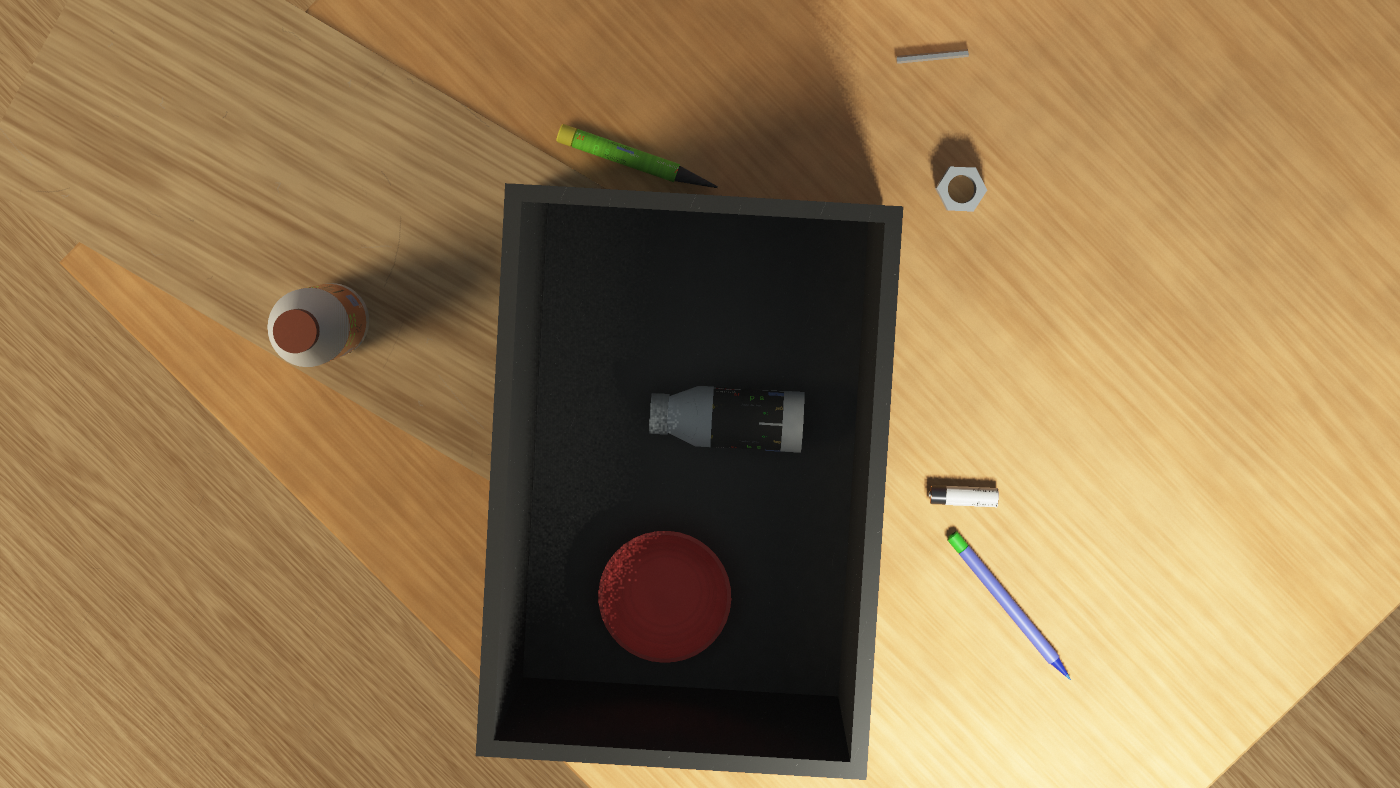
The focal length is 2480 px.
Please report the distance between the lens and the nut near (972, 177). Looks like 6.0 feet.
Between the spot at pixel (948, 177) and the spot at pixel (560, 774), which is nearer the lens? The spot at pixel (948, 177), it seems.
If I'm looking through this camera, how far away is the pen near (1006, 602)? 6.1 feet, roughly.
how far between the marker near (628, 156) and the nut near (972, 177) Estimated: 0.8 feet.
4 feet — is the marker near (628, 156) closer than that to the camera? Reply YES or NO. NO
What is the distance between the camera and the spot at pixel (877, 647)? Estimated at 6.1 feet.
Please estimate how far the pen near (1006, 602) lies from the spot at pixel (948, 177). I get 1.0 feet.
